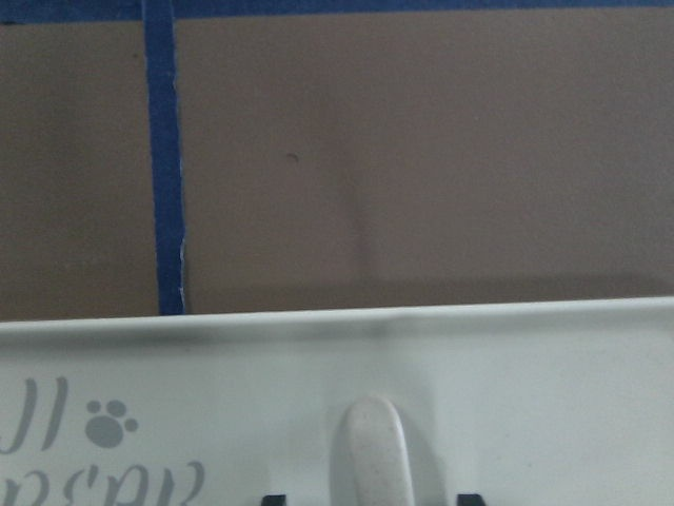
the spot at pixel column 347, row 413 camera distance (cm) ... 15.8
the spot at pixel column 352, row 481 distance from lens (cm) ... 15.8
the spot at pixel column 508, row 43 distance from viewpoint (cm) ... 16.1
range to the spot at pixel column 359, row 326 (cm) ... 15.8
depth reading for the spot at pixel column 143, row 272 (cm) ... 15.7
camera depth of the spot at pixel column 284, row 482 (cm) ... 15.7
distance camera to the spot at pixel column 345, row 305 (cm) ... 16.0
